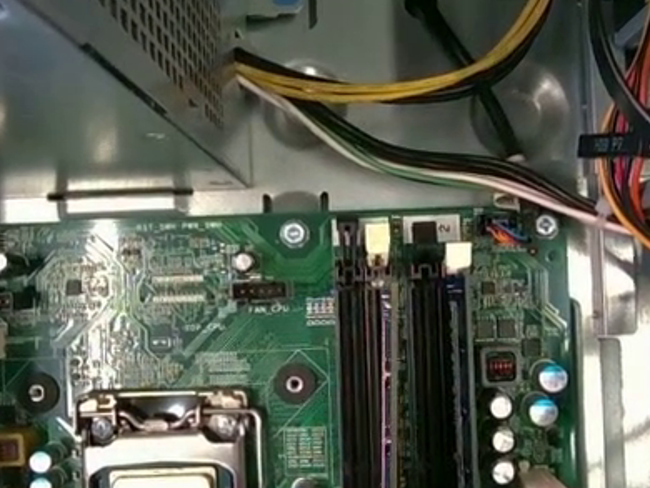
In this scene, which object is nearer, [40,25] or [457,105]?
[40,25]

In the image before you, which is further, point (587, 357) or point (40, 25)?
point (587, 357)

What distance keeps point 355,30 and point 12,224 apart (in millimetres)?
117

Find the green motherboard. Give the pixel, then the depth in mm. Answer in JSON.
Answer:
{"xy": [154, 290], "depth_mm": 193}

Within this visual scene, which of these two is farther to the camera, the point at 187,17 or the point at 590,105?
the point at 590,105

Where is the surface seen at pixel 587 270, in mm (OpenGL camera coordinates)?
(79, -8, -196)

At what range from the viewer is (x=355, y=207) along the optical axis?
0.20 m

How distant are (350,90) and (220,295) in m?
0.07

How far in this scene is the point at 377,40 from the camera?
0.20m

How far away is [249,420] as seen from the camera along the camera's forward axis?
0.19m

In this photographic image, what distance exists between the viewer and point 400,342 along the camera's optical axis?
18.2 centimetres

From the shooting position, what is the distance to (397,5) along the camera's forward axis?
0.20m

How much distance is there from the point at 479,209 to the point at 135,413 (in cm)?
11.4

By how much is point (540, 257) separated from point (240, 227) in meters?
0.09

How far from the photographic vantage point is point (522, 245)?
0.19 m

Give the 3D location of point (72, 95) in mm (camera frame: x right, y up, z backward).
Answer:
(-37, 21, -98)

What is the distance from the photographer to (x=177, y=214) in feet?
0.65

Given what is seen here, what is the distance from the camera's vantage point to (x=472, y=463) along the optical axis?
177 millimetres
